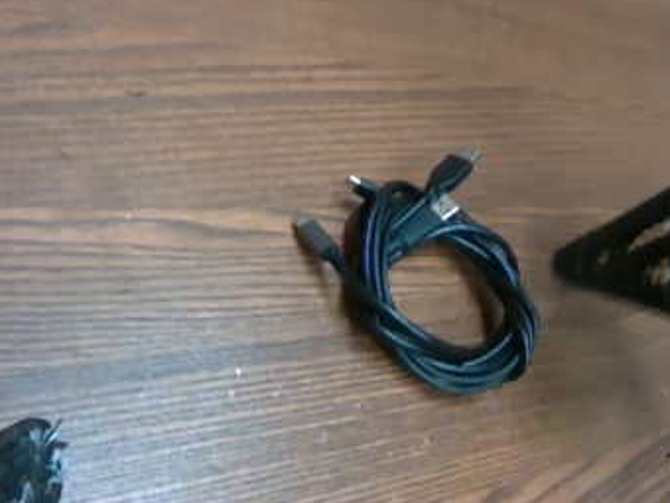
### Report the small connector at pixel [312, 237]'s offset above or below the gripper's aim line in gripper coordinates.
Down by 7.9 centimetres.

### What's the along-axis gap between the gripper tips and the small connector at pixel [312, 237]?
23.1 centimetres.

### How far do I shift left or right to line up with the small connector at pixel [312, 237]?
Left by 3.4 centimetres.

